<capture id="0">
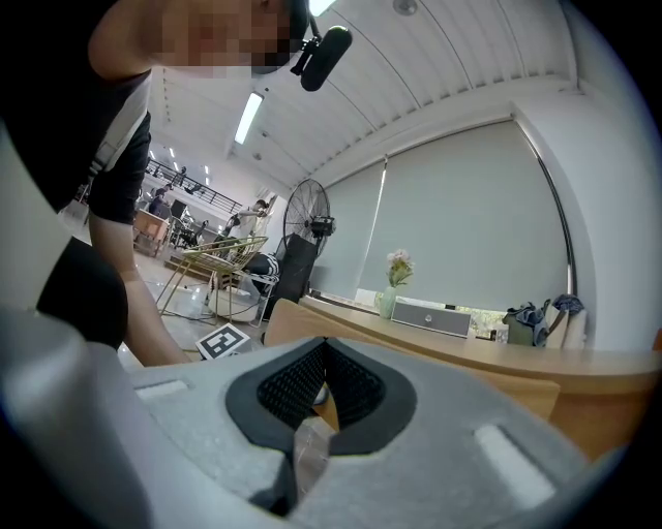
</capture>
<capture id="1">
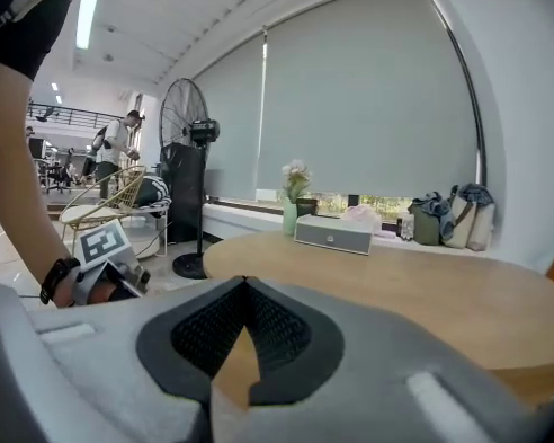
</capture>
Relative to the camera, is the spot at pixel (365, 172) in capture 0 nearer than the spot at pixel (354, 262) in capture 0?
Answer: no
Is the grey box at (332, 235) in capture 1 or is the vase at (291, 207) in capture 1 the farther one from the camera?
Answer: the vase
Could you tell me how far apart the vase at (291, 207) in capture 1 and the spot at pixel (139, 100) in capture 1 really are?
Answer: around 3.69 m
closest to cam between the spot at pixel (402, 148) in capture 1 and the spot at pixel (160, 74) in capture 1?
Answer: the spot at pixel (402, 148) in capture 1
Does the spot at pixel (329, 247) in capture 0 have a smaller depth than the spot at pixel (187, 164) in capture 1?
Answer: no
